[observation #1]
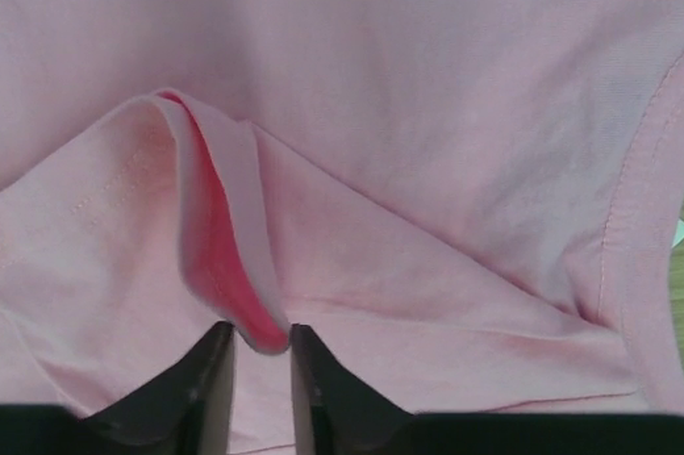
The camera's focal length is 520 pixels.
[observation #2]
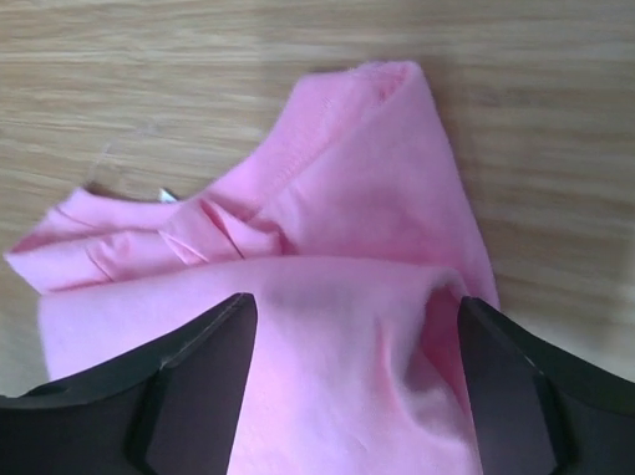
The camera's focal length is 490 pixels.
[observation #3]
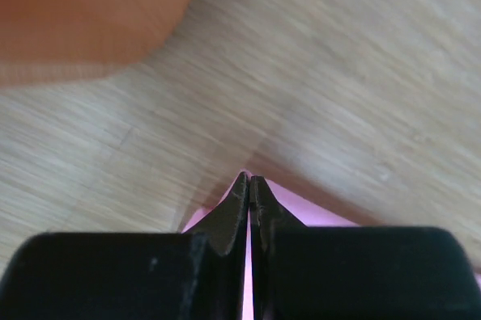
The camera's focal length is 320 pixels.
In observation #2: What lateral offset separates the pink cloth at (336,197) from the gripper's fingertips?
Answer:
Left 0.006 meters.
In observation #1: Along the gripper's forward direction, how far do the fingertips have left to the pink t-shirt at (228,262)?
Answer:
0.019 meters.
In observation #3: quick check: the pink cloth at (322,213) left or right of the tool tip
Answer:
Right.
